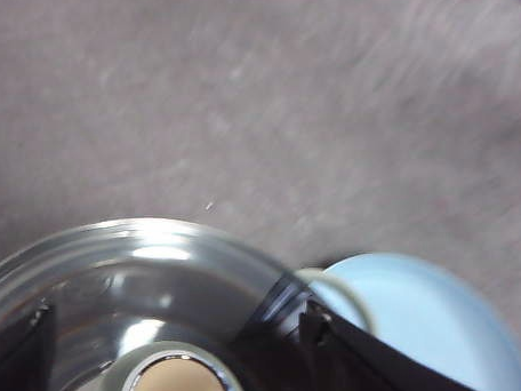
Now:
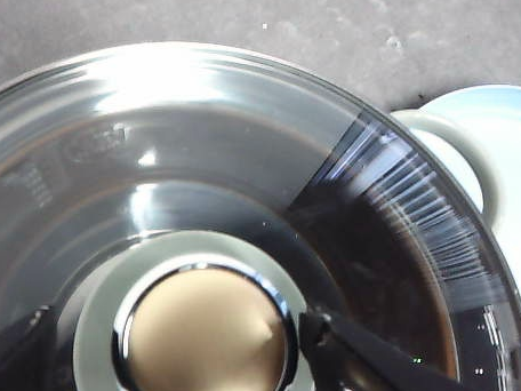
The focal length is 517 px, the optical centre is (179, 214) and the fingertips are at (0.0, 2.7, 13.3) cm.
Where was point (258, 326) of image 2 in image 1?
out of view
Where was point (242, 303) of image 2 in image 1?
[203, 382]
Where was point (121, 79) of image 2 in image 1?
[113, 242]
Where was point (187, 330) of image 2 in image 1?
out of view
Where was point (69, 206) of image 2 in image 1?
[69, 331]
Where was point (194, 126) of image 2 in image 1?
[163, 277]
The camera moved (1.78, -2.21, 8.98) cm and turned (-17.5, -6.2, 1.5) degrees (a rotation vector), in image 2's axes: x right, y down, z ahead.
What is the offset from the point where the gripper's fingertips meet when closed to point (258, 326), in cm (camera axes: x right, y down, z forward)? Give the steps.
In image 1: out of view, so can't triangulate
Estimated depth ≈ 13.0 cm
Right of the camera = (x − centre x) × depth ÷ focal length = (258 − 179) × 13.0 ÷ 517 = 2.0 cm
Down from the camera = (y − centre y) × depth ÷ focal length = (326 − 214) × 13.0 ÷ 517 = 2.8 cm
Offset = (right, down, depth) − fingertips = (2.0, 2.8, 13.0) − (0.0, 2.7, 13.3) = (2.0, 0.1, -0.3) cm
Between the fingers? yes
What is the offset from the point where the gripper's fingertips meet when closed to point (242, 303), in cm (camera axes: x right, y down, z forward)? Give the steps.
In image 1: (203, 382)
Lens distortion: small
With the camera's turn undone = (203, 382) rotated by (17.5, 6.2, -1.5) degrees = (260, 218)
Shift in y = 218 − 303 = -85 px
Pixels from centre = 218 − 214 = 4 px
Depth = (focal length × move down − pixels from centre × move ahead) ÷ shift = (517 × (-2.21) − 4 × 8.98) ÷ (-85) = (-1142.57 − 35.92) ÷ (-85) = -1178.49 ÷ (-85) = 13.9 cm
Right of the camera = (x − centre x) × depth ÷ focal length = (242 − 179) × 13.9 ÷ 517 = 1.7 cm
Down from the camera = (y − centre y) × depth ÷ focal length = (303 − 214) × 13.9 ÷ 517 = 2.4 cm
Offset = (right, down, depth) − fingertips = (1.7, 2.4, 13.9) − (0.0, 2.7, 13.3) = (1.7, -0.3, 0.6) cm
Between the fingers? maybe
